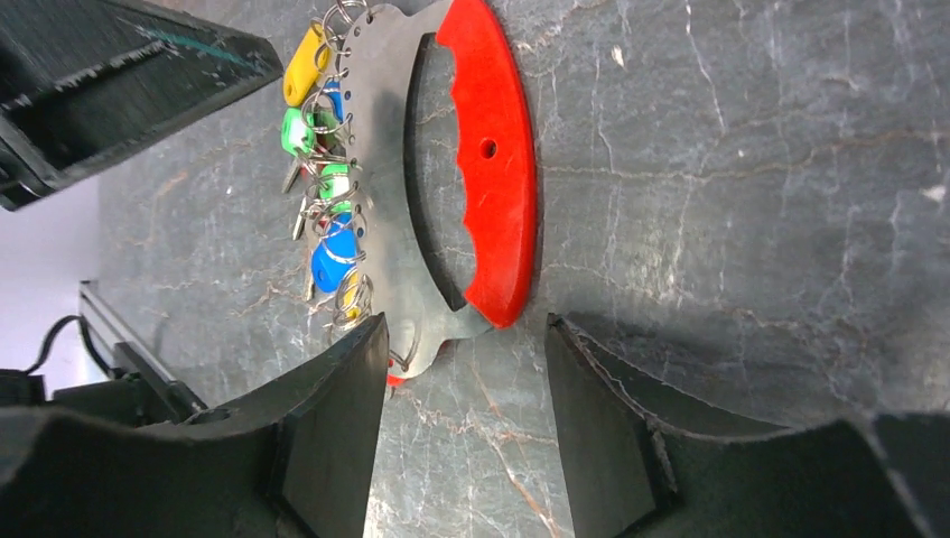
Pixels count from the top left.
Someone named the side of the red grip that the yellow key at (305,70) is on and got it right. Which side did they name, right or left? left
From the viewpoint of someone looking back toward the camera, is the red grip left of the yellow key at (305,70)? yes
If this scene were split into depth-ordered layers for compositing, would the layer for the red grip sit above the layer for the yellow key at (305,70)? yes
Using a depth slice that isolates whichever of the red grip and the yellow key at (305,70) is nearer, would the slice exclude the yellow key at (305,70)? yes
